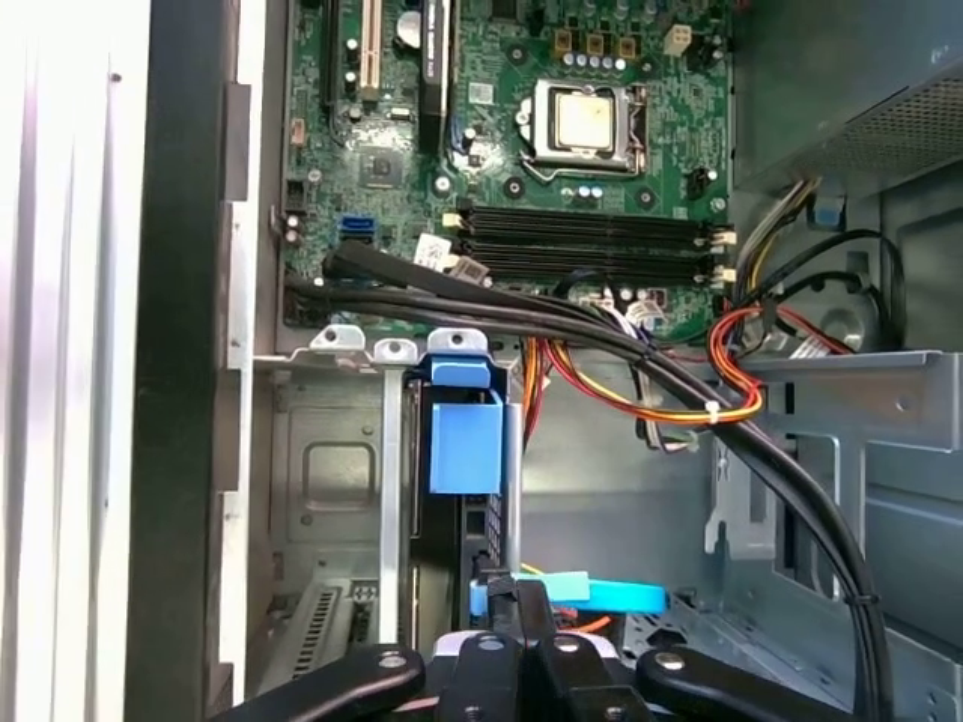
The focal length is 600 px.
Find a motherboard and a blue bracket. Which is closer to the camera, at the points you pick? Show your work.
Motherboard: pixel (513, 143), depth ≈ 32.1 cm
Blue bracket: pixel (467, 429), depth ≈ 17.3 cm
Comparison: 17.3 < 32.1
Closer to the camera: blue bracket
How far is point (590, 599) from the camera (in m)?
0.173
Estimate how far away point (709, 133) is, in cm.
33.9
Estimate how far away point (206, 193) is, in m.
0.149
